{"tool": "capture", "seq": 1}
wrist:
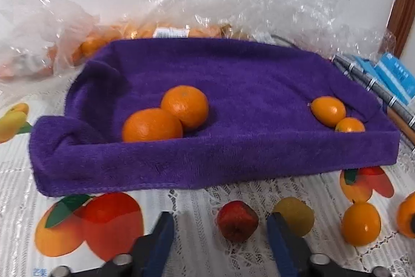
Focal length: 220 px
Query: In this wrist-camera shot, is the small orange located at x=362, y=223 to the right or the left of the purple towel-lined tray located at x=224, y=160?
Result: right
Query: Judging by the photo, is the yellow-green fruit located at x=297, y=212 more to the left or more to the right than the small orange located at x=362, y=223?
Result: left
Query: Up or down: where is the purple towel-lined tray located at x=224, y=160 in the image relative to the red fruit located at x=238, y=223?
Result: up
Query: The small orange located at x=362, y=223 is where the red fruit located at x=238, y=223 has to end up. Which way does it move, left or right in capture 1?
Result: right
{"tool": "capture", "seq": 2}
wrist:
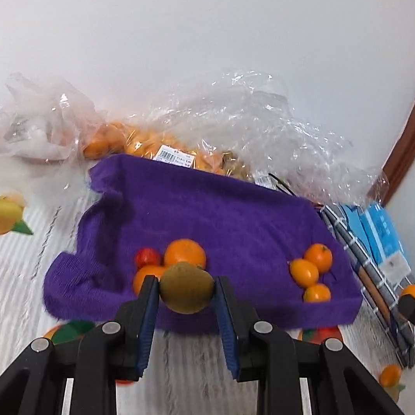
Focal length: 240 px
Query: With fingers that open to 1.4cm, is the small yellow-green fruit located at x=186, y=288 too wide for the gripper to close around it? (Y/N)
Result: Y
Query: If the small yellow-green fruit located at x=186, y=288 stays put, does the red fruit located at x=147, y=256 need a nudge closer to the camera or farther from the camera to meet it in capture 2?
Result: closer
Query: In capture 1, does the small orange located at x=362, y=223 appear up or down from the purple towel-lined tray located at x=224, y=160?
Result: down
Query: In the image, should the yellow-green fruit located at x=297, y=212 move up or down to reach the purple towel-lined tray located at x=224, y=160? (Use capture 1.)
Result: up
